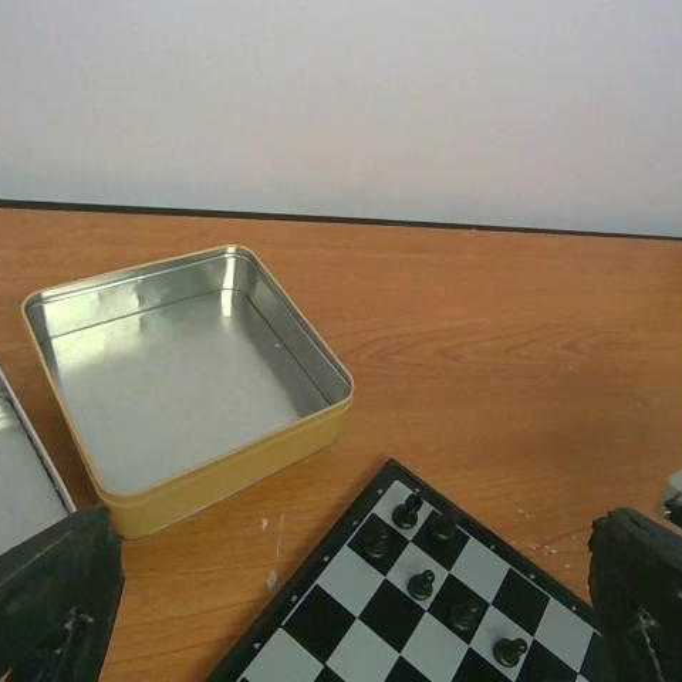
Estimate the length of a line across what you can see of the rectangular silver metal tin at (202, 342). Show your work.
Physical size ≈ 18.5 cm
Edges: (63, 404), (290, 303)
Size in pixels = sqrt((290 - 63)^2 + (404 - 303)^2) = 248 px
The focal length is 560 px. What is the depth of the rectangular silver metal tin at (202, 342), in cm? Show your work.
Distance = focal length * physical size / size in pixels = 560 * 18.5 / 248 = 41.8 cm
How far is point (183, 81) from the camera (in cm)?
50.8
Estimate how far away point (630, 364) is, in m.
0.57
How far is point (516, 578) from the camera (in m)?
0.37
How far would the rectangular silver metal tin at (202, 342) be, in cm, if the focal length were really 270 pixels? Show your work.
Distance = focal length * physical size / size in pixels = 270 * 18.5 / 248 = 20.1 cm
